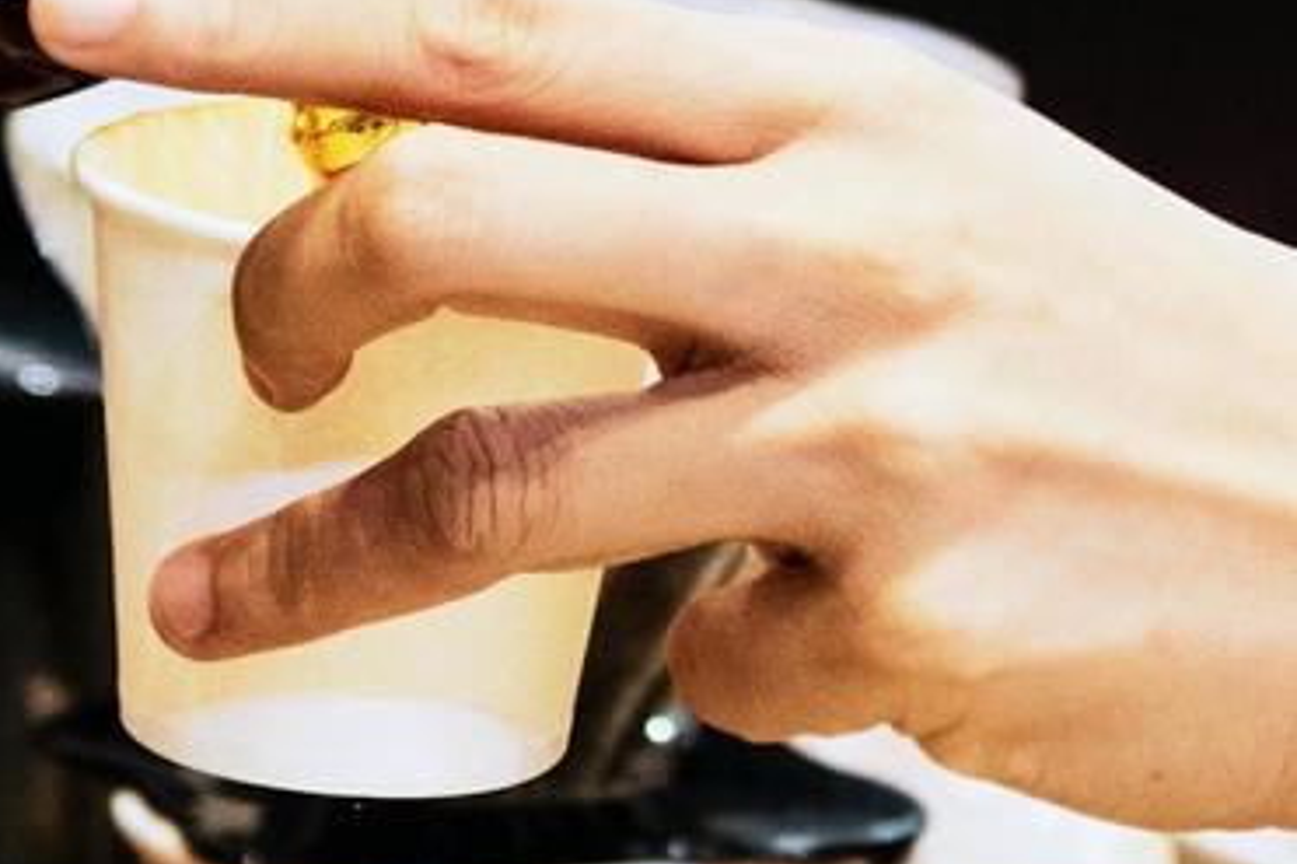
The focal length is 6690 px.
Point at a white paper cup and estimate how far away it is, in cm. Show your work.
Pixel: (270, 456)
Opposite edges: (138, 113), (445, 792)
Size in the image = √((445 − 138)² + (792 − 113)²) = 745 px
Physical size ≈ 6.7 cm
Depth = focal length × physical size ÷ size in the image = 6690 × 6.7 ÷ 745 = 60.2 cm
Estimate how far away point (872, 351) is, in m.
0.58
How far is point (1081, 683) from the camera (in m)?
0.60
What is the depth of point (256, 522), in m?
0.59
